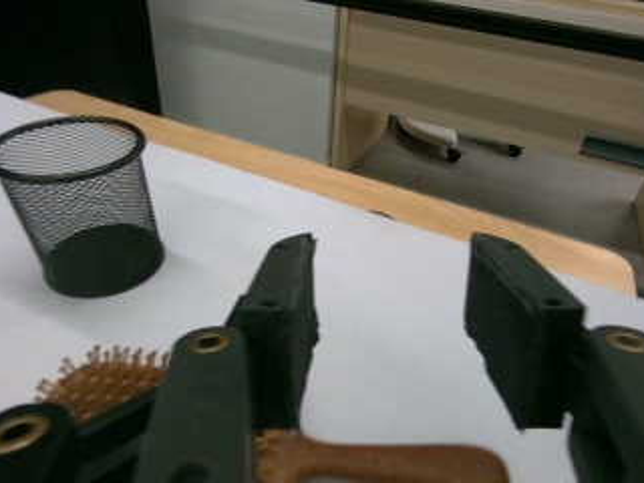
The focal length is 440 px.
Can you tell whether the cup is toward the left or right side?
Left.

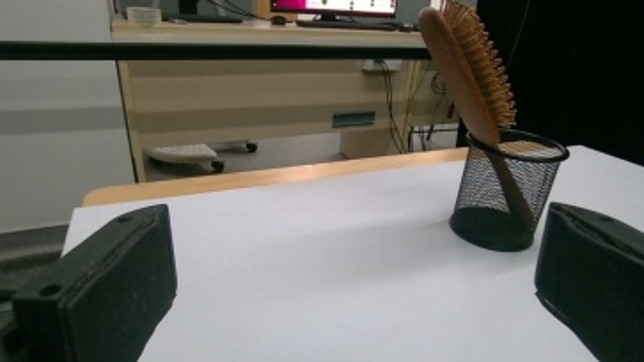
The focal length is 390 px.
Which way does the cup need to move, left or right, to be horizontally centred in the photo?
Left.

